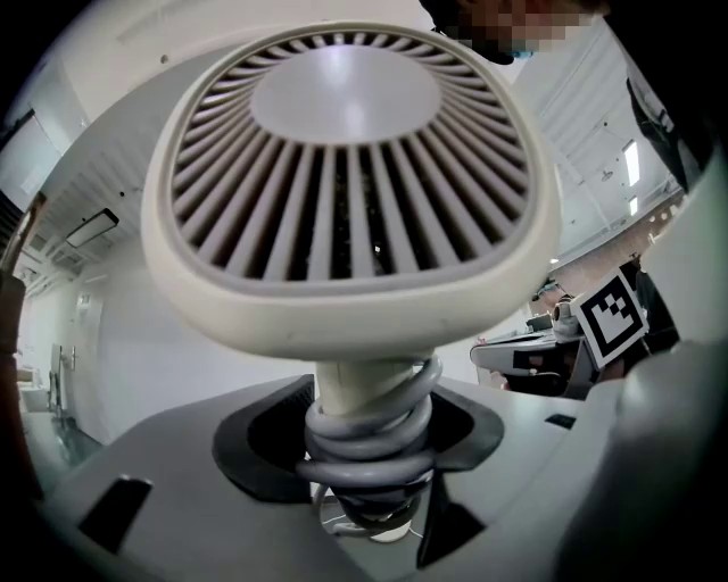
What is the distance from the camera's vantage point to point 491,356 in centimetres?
16.5

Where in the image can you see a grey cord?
[367, 424]

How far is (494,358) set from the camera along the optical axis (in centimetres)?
16.2

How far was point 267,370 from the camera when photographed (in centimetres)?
91.9

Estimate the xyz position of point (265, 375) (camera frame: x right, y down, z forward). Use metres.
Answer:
(-0.591, 0.516, 0.905)

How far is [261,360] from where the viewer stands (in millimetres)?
930

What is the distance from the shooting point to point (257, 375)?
89.5cm

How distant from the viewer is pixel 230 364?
0.879 m

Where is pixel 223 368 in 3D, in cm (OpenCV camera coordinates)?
(-88.1, 49.4, 85.8)

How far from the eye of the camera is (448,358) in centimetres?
115.1

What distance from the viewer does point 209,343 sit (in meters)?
0.890
